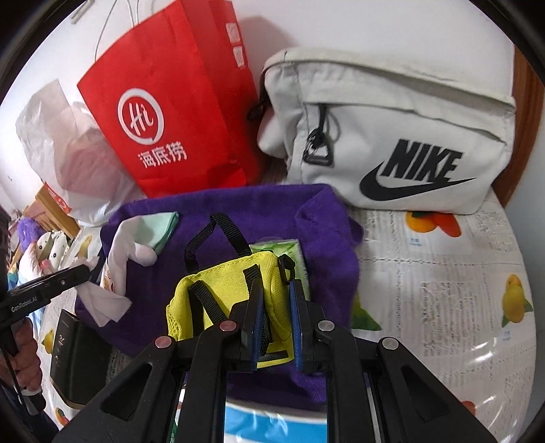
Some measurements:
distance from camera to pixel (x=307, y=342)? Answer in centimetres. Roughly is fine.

Roughly 7 cm.

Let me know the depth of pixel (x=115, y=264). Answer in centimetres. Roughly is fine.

About 21 cm from the camera.

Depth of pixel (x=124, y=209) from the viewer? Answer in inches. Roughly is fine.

Approximately 11 in.

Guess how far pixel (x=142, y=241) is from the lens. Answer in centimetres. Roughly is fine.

Roughly 25 cm from the viewpoint.

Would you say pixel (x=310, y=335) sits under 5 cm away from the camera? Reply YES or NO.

NO.

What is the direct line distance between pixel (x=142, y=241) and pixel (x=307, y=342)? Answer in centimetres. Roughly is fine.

My estimate is 27 cm.

